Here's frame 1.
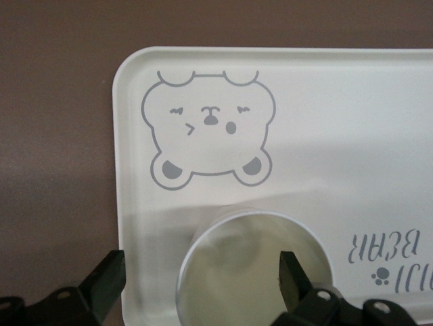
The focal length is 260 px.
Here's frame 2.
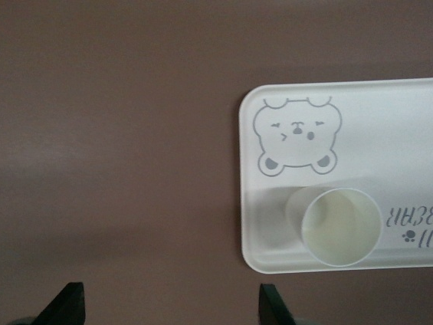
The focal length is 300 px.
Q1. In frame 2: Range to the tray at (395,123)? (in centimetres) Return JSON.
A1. {"answer_cm": 34.4}

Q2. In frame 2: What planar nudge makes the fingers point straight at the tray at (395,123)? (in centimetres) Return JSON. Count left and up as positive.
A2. {"left_cm": -24.9, "up_cm": 12.1}

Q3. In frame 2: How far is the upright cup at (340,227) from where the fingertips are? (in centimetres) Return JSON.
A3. {"answer_cm": 27.2}

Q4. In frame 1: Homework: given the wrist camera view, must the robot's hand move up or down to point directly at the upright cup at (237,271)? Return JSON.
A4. {"answer": "down"}

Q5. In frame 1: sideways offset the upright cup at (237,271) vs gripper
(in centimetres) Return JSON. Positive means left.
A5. {"left_cm": -2.4}

